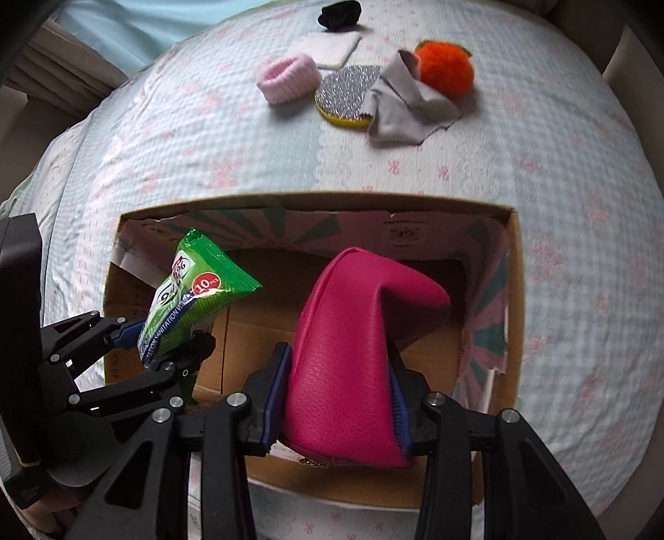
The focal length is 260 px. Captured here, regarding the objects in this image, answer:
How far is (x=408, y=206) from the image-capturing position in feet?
0.415

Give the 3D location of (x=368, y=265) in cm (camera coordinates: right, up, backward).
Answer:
(1.5, 0.2, -10.8)

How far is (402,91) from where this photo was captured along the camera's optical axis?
21.3 centimetres

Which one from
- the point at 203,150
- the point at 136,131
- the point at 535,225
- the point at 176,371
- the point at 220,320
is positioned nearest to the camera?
the point at 176,371

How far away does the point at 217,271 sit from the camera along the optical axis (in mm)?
139

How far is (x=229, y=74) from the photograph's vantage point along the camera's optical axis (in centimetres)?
32.1

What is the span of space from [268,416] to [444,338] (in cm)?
16.5

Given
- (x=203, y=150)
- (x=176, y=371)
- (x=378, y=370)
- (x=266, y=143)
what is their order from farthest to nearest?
(x=203, y=150), (x=266, y=143), (x=176, y=371), (x=378, y=370)

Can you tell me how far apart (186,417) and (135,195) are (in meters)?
0.425

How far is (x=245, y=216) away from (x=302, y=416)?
5.23 inches

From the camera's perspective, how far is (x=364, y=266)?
108 millimetres

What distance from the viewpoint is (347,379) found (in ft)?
0.270

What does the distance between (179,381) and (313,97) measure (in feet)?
1.050

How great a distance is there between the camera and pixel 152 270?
22.2 cm

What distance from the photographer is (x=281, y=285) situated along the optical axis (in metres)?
0.231

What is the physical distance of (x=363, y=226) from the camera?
14.9 cm

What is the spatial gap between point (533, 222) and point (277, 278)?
25.1cm

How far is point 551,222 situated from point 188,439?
305 millimetres

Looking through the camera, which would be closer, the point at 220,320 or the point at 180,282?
the point at 180,282

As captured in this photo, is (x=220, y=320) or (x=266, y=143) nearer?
(x=220, y=320)

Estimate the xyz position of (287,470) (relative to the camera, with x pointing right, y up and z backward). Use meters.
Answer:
(-0.027, -0.119, -0.118)

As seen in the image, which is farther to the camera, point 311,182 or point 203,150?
point 203,150

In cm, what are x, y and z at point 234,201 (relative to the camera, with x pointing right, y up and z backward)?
(-6.1, 4.4, -15.1)
